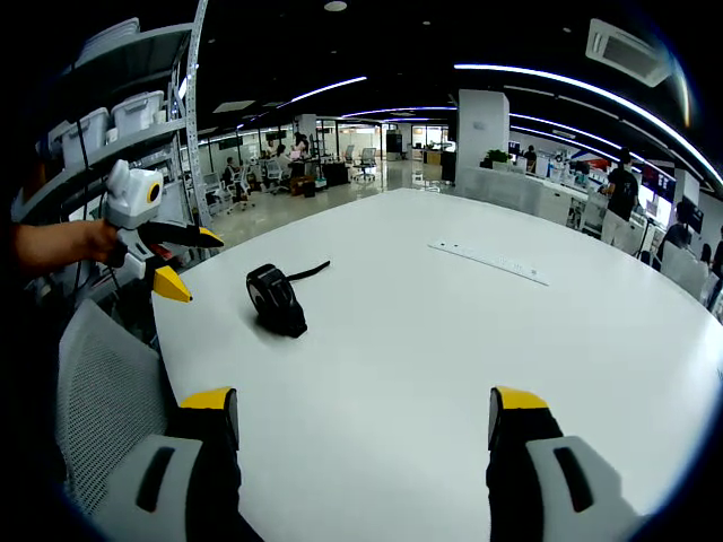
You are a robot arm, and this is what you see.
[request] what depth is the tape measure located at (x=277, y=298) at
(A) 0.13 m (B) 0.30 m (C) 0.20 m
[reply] (B)
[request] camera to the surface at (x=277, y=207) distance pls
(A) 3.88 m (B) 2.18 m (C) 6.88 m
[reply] (A)
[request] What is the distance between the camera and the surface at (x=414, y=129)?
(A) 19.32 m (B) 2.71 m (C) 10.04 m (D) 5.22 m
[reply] (D)
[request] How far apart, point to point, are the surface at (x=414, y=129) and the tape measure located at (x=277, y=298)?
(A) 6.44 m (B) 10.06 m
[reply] (A)
